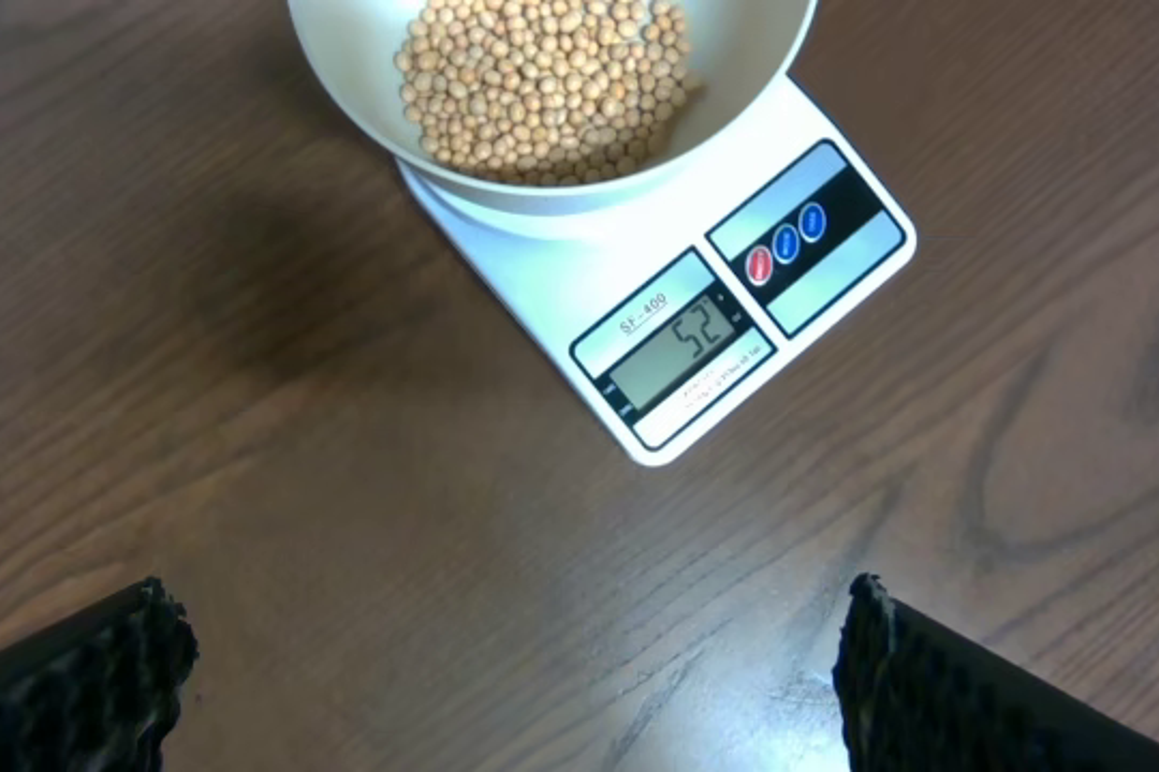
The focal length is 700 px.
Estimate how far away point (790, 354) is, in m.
0.289
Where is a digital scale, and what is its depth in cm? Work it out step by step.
Position in the image: (672, 290)
Endpoints: (522, 324), (801, 92)
Size in the image = √((801 - 522)² + (324 - 92)²) = 363 px
Real size ≈ 15.4 cm
Distance = focal length · real size / size in the image = 700 · 15.4 / 363 = 29.7 cm
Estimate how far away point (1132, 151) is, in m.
0.311
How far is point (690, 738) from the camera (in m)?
0.283
